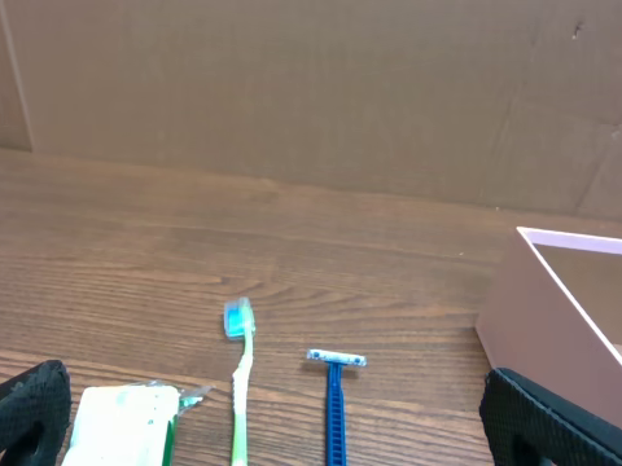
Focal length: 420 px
Would pulling the blue razor seen at [337, 360] toward the green toothbrush seen at [240, 321] mean dragging it to the left in the image? -> yes
If a sideways scanning beam hits the green toothbrush seen at [240, 321] after the blue razor seen at [337, 360], is it travelling toward the right or left? -> left
